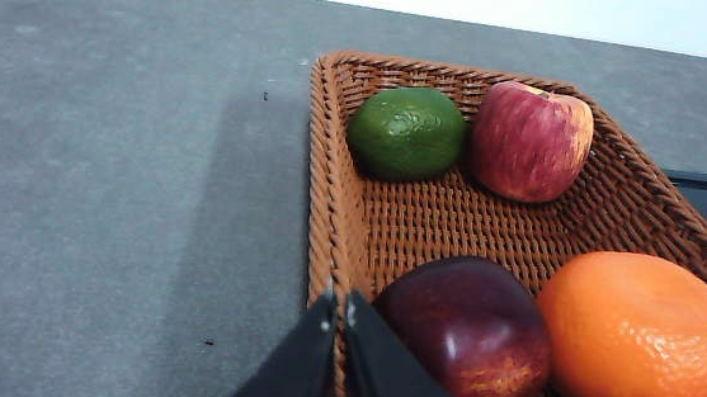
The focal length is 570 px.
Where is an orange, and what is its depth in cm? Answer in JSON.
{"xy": [640, 341], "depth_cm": 20.8}
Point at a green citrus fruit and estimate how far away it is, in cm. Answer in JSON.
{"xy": [405, 133], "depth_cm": 33.8}
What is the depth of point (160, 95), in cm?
44.0
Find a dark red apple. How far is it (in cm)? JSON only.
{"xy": [467, 331], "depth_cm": 19.5}
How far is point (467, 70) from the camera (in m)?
0.41
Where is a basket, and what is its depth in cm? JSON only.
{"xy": [326, 212], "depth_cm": 24.1}
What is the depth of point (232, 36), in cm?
56.9
